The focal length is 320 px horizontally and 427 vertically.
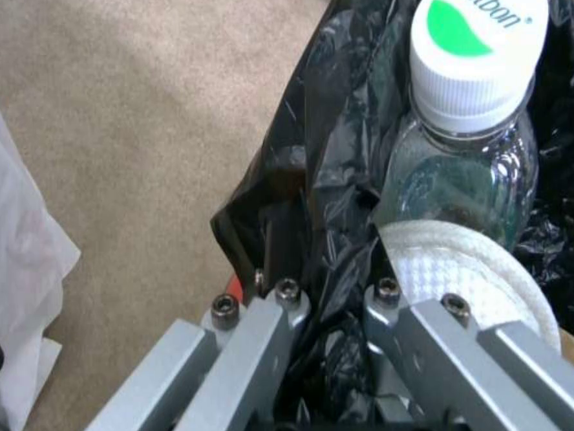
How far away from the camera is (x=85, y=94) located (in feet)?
1.97

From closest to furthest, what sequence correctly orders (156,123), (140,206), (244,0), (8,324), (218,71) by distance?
(8,324), (140,206), (156,123), (218,71), (244,0)

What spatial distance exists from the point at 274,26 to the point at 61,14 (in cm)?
57.2

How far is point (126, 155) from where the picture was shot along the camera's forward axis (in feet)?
1.93

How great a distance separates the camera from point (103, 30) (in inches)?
27.03

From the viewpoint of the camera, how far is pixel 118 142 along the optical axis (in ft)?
1.94

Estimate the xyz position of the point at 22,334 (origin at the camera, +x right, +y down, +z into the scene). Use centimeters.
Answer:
(-24.4, 8.3, 29.0)

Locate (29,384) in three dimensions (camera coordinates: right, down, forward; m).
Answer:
(-0.272, 0.134, 0.332)

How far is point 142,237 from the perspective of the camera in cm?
53.7

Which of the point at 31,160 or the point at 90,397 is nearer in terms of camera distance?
the point at 90,397

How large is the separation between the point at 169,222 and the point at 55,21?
0.41 metres

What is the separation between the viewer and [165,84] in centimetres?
70.3

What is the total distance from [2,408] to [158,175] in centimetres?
35.4

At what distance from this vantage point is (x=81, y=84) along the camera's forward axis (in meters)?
0.61

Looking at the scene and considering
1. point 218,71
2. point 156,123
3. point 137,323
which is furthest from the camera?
point 218,71

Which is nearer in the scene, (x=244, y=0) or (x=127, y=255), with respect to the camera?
(x=127, y=255)

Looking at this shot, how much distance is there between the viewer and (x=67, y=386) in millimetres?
411

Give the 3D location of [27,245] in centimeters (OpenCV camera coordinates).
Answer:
(-16.4, 1.4, 19.8)

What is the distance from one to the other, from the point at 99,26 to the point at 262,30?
1.478ft

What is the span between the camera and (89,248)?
49.3cm

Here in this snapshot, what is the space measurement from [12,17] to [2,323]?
646 mm

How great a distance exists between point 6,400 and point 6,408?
0.039 ft

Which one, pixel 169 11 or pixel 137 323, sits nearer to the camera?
pixel 137 323
